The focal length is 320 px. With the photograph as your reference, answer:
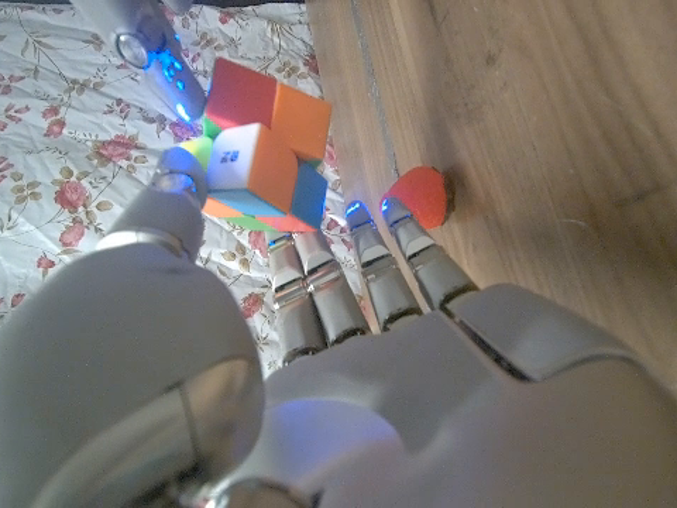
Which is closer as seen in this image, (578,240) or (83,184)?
(578,240)

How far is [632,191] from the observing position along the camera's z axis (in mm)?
104

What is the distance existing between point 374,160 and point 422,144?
12.7 centimetres

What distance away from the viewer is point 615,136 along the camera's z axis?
0.107 m

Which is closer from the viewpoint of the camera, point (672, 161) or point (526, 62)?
point (672, 161)

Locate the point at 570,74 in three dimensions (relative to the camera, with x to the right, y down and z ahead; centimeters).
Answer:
(8.9, -6.3, 12.0)

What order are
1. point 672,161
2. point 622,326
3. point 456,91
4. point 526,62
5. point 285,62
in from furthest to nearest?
point 285,62 → point 456,91 → point 526,62 → point 622,326 → point 672,161

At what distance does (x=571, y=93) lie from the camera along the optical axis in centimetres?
12.1

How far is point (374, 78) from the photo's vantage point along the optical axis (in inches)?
13.03

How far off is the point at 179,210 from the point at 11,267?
621mm

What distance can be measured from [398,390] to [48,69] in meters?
0.837

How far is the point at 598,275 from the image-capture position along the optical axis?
119mm

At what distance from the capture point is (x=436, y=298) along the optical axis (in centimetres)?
10.2

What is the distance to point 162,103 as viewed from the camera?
0.604 m

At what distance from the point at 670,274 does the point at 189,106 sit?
16.8 cm

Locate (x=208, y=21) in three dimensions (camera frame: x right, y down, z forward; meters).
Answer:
(-0.270, -0.443, 0.672)

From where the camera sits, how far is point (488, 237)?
0.182 meters

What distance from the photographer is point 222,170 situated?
11.7 cm

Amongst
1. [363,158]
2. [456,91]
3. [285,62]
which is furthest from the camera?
[285,62]

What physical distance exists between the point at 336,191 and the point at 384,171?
0.254 metres

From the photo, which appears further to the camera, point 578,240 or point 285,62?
point 285,62

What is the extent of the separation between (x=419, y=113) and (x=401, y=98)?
39mm

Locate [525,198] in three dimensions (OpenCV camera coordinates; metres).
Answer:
(0.090, -0.025, 0.151)
